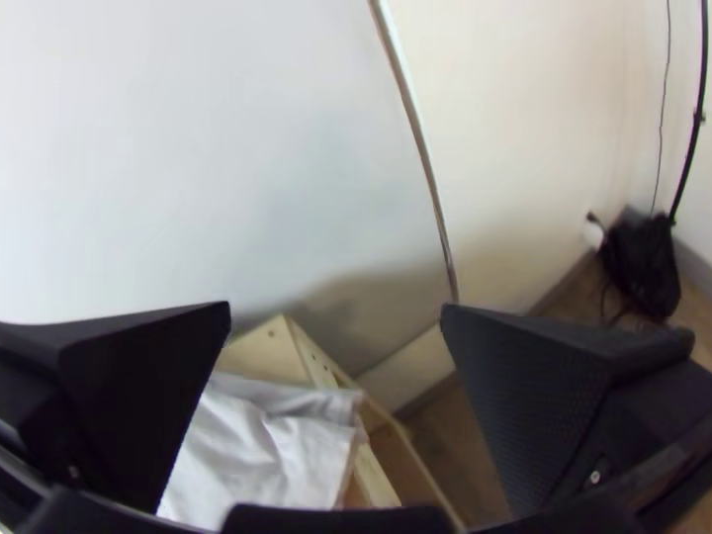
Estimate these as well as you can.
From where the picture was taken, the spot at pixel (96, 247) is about 303 millimetres away.
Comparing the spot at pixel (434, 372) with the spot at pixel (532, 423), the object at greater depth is the spot at pixel (434, 372).
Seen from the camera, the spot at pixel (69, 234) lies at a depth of 277 millimetres.
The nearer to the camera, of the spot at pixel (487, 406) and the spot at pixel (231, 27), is the spot at pixel (487, 406).
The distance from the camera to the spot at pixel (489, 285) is 757 millimetres.
